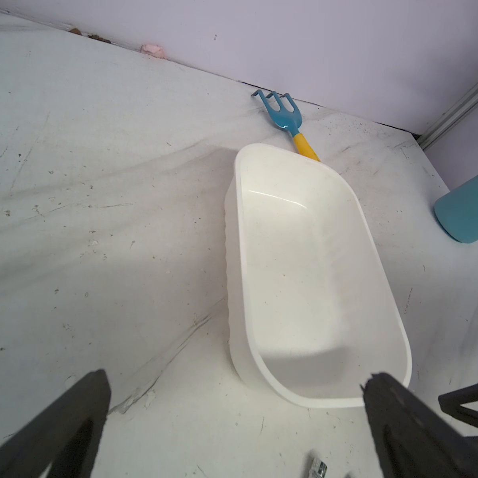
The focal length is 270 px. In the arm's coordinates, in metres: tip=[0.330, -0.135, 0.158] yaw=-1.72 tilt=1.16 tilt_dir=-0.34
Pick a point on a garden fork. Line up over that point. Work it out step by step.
Garden fork: at (288, 120)
Going straight down, the gripper lands at: (167, 422)
Offset right in the picture ≈ 0.127 m
Offset up in the picture ≈ 0.396 m
Picture right, in the arm's axes = (cos(yaw), sin(yaw)) = (cos(-1.72), sin(-1.72)) = (-0.149, -0.989)
Picture up, in the arm's axes = (-sin(yaw), cos(yaw)) = (0.989, -0.149)
Move = offset right × picture right + offset up × picture up = 0.127 × (-0.149, -0.989) + 0.396 × (0.989, -0.149) = (0.373, -0.185) m
Goal = tip + move = (0.330, -0.135) + (0.373, -0.185) = (0.703, -0.320) m
Length of the move = √(0.373² + (-0.185)²) = 0.416 m
Lined up before the move (within 0.02 m)? 0.416 ≥ 0.02, so no
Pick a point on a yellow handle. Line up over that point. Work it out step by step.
Yellow handle: at (301, 143)
Going straight down, the gripper lands at: (167, 422)
Offset right in the picture ≈ 0.150 m
Offset up in the picture ≈ 0.354 m
Picture right, in the arm's axes = (cos(yaw), sin(yaw)) = (cos(-1.72), sin(-1.72)) = (-0.149, -0.989)
Picture up, in the arm's axes = (-sin(yaw), cos(yaw)) = (0.989, -0.149)
Move = offset right × picture right + offset up × picture up = 0.150 × (-0.149, -0.989) + 0.354 × (0.989, -0.149) = (0.328, -0.201) m
Goal = tip + move = (0.330, -0.135) + (0.328, -0.201) = (0.658, -0.336) m
Length of the move = √(0.328² + (-0.201)²) = 0.385 m
Lined up before the move (within 0.02 m)? 0.385 ≥ 0.02, so no
